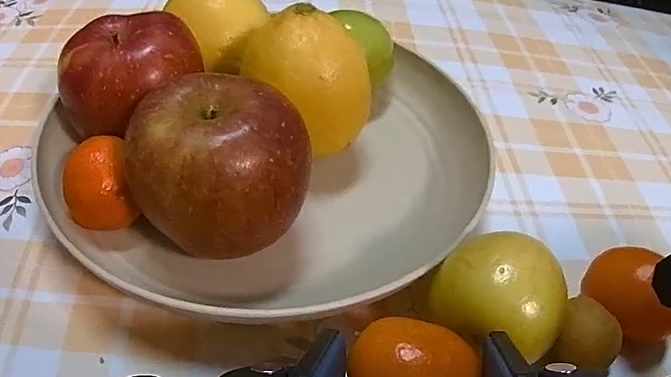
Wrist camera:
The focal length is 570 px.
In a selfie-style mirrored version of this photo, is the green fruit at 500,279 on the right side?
No
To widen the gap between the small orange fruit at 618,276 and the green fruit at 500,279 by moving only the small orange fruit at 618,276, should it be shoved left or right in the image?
Right
